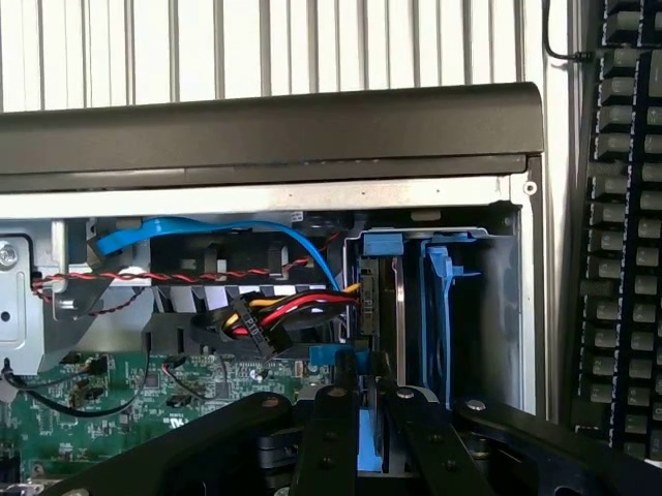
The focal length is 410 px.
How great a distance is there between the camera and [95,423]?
1.074 ft

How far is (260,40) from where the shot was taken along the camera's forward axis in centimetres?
33.7

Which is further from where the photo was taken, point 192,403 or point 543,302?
point 192,403

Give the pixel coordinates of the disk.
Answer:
[365, 456]

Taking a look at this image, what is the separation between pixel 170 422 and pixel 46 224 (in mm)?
177

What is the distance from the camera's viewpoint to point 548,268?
314mm

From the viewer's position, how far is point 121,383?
1.067 feet

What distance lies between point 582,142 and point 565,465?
0.291 meters

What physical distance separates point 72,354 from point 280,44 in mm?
307

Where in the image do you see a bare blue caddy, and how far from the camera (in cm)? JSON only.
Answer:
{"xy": [447, 301], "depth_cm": 18.9}

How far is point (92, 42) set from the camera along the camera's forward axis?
1.141 ft

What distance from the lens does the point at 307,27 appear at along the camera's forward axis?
0.334 meters

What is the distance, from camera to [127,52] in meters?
0.346

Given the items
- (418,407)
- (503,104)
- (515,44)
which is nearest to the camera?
(418,407)

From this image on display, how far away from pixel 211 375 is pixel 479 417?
0.262 meters

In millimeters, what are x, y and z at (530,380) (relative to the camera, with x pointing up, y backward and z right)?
(-48, -151, 75)

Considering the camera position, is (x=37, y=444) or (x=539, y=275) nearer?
(x=539, y=275)

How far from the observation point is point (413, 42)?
32.7cm

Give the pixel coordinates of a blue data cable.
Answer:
[222,227]

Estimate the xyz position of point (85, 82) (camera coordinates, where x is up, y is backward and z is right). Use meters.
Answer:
(0.148, -0.350, -0.213)
